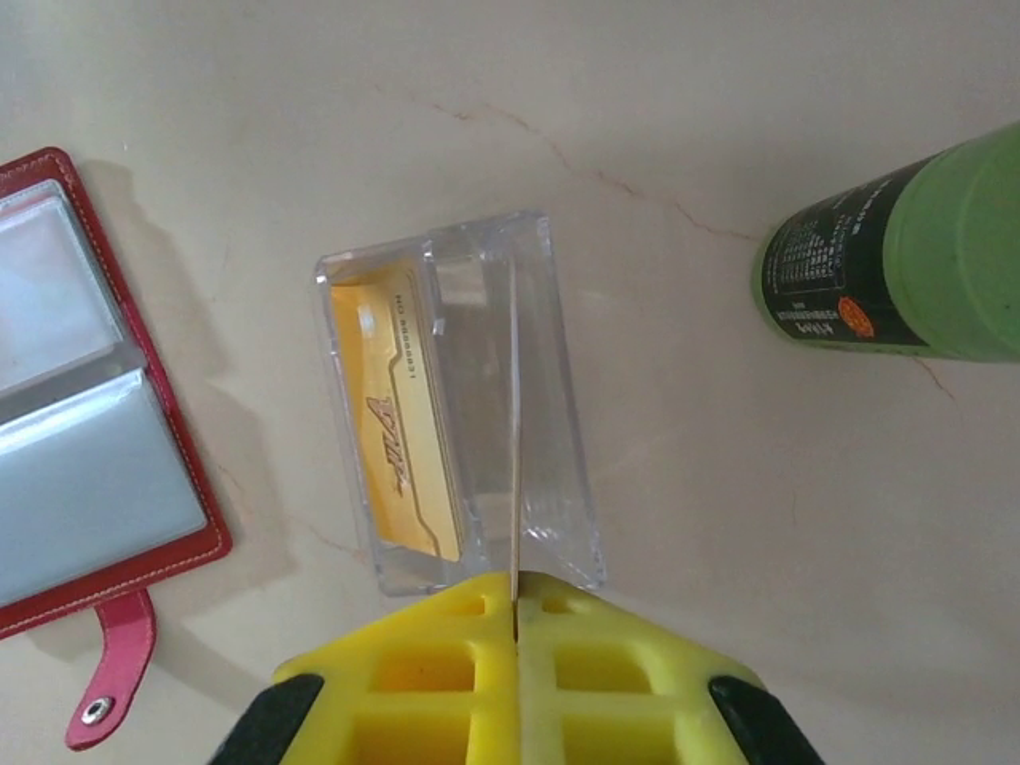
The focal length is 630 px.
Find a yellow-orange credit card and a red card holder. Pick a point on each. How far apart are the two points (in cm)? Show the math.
Yellow-orange credit card: at (376, 303), depth ≈ 19.2 cm
Red card holder: at (107, 510), depth ≈ 22.5 cm
Offset in the image plane ≈ 12.6 cm
Depth offset = 22.5 − 19.2 = 3.3 cm
Straight-line distance = √(offset in the image plane² + depth offset²) = √(12.6² + 3.3²) = 13.0 cm
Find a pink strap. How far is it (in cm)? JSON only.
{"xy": [125, 617], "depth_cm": 23.5}
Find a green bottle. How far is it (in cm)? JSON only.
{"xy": [901, 263], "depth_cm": 13.6}
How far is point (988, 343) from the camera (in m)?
0.126
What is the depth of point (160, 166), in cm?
22.1
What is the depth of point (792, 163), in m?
0.216
